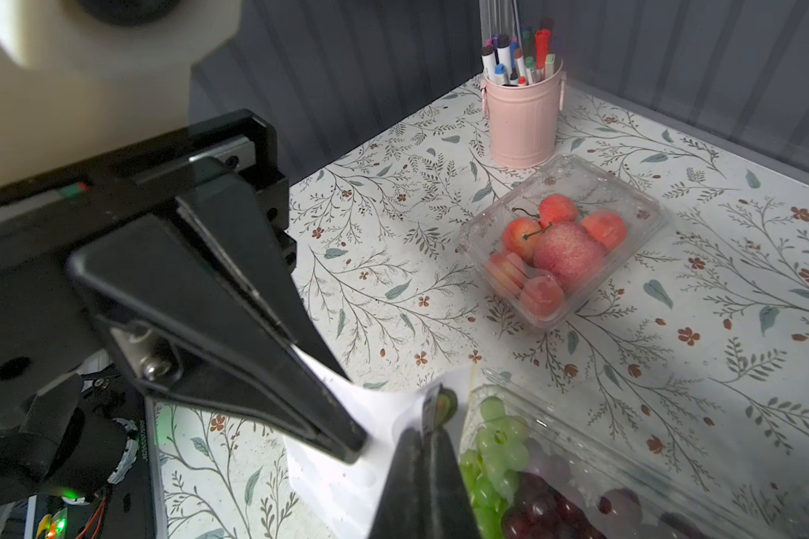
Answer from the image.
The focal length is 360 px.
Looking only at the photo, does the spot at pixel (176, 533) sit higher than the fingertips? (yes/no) No.
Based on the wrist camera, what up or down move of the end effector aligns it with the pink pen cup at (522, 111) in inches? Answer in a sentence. The up/down move of the end effector in its own frame that lines it up with the pink pen cup at (522, 111) is 1.0 inches up.
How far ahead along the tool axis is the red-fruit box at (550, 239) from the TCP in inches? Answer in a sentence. In the pointing direction, the distance still to close between the jaws and the red-fruit box at (550, 239) is 10.0 inches.
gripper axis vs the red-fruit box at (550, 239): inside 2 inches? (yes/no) No
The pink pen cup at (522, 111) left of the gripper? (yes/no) No
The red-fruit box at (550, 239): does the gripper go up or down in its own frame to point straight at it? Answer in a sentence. In the gripper's own frame, the vertical direction toward the red-fruit box at (550, 239) is down.
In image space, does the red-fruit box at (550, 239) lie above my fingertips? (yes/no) Yes.
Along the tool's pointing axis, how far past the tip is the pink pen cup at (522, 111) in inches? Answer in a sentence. Looking down the gripper's axis, the fingertips are behind the pink pen cup at (522, 111) by 15.9 inches.
